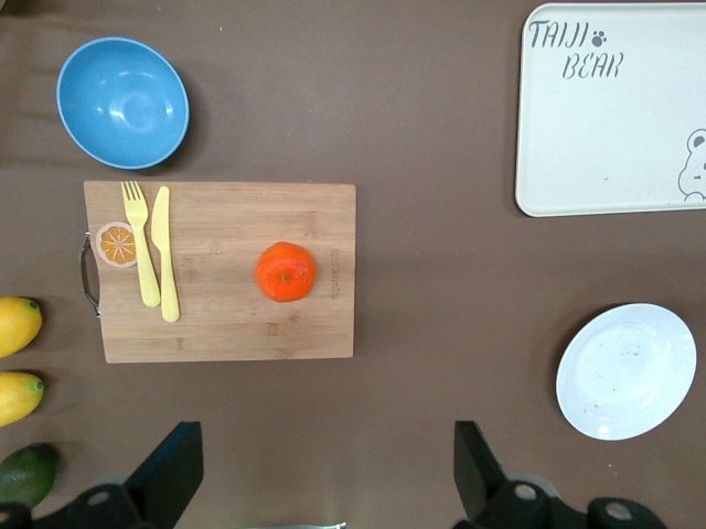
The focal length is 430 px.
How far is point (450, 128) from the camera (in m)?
0.556
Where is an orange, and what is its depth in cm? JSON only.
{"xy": [287, 271], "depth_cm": 50.2}
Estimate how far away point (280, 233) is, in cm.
54.8
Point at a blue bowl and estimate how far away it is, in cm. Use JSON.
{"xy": [121, 101], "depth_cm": 49.2}
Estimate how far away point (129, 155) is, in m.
0.488
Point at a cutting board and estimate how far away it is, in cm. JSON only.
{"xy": [232, 320], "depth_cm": 56.8}
